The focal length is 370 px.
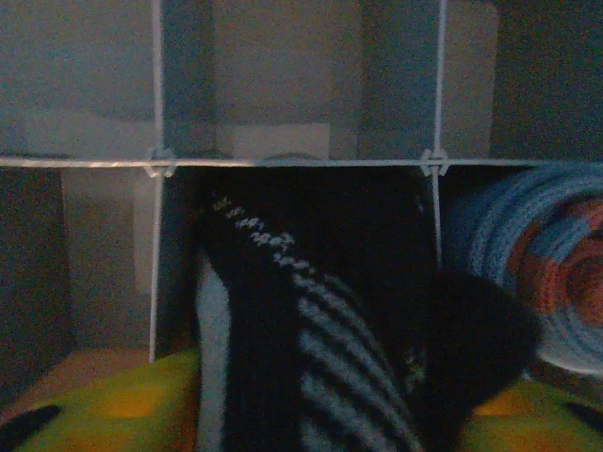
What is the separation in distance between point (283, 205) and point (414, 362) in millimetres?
40

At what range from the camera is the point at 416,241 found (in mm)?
80

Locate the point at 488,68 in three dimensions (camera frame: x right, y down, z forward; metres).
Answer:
(0.082, -0.071, 0.161)

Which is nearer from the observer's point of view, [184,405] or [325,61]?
[184,405]

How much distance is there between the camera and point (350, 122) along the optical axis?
6.11 inches

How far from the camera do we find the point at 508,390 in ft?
0.228

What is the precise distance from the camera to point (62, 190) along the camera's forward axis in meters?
0.150

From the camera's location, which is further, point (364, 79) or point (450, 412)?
point (364, 79)

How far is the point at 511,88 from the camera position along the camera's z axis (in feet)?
0.510

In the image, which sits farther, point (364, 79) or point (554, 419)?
point (364, 79)

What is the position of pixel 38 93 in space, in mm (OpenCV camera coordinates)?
(-103, -53, 142)

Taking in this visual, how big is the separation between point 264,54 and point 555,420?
0.149 m

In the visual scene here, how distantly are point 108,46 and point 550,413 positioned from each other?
7.01 inches

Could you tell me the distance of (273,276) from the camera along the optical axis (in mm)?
69

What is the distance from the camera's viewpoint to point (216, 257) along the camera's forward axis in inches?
3.12

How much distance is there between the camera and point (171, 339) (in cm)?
9.2

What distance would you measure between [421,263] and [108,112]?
0.445ft

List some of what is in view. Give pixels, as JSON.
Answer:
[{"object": "striped sock", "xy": [311, 312]}, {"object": "tray", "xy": [293, 163]}]
